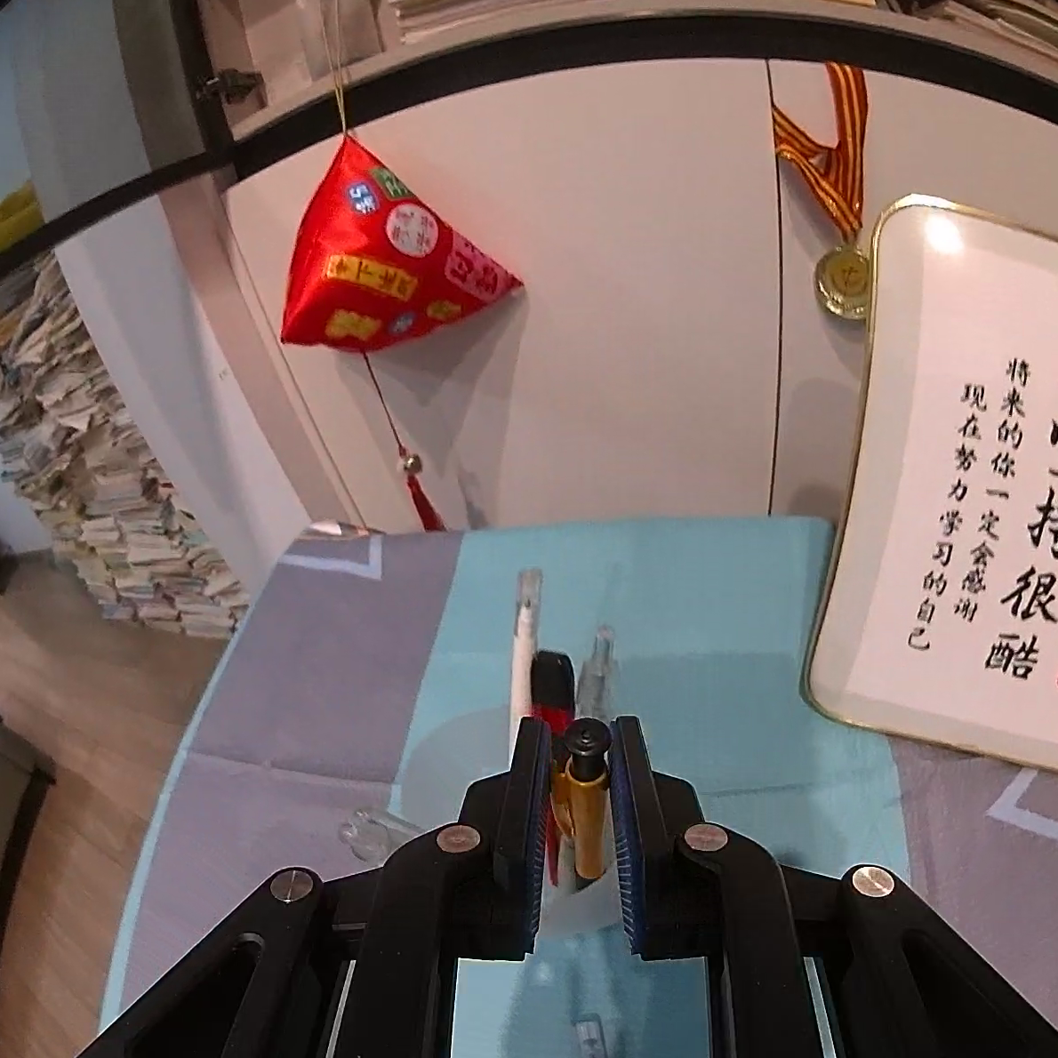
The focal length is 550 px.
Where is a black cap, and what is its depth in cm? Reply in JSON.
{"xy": [589, 736], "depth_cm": 11.5}
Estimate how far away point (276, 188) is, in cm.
35.9
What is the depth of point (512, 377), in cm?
51.2
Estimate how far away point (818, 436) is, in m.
0.506
